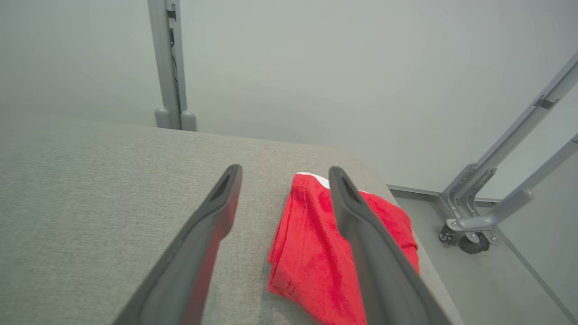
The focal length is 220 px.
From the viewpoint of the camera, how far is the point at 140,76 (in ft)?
1.792

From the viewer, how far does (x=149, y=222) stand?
0.218 meters

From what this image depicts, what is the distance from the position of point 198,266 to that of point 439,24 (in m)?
0.666

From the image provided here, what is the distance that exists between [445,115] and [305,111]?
0.417 metres

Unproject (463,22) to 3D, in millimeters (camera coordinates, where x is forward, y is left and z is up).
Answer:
(488, -406, 317)

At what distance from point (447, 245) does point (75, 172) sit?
0.973 metres

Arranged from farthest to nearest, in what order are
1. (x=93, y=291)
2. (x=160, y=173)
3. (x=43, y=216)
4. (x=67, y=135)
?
(x=67, y=135)
(x=160, y=173)
(x=43, y=216)
(x=93, y=291)

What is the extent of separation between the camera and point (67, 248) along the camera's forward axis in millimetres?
182

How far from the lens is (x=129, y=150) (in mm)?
294

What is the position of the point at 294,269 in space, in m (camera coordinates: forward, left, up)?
(0.168, -0.005, -0.084)

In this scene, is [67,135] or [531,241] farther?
[531,241]

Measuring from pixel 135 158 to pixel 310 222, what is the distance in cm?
24.2

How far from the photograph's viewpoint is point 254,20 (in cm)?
48.2

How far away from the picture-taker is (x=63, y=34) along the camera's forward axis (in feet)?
1.556

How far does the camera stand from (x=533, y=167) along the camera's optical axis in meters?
0.733

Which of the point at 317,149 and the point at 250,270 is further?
the point at 317,149

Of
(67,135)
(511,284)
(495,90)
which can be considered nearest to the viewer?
(67,135)

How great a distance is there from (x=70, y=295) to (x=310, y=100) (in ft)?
1.880

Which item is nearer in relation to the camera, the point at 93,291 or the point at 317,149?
the point at 93,291

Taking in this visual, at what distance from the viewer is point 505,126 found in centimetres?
67.4

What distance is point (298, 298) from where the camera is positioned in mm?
158

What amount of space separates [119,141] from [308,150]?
290 mm

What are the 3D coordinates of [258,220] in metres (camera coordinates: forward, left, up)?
(0.247, 0.033, -0.068)
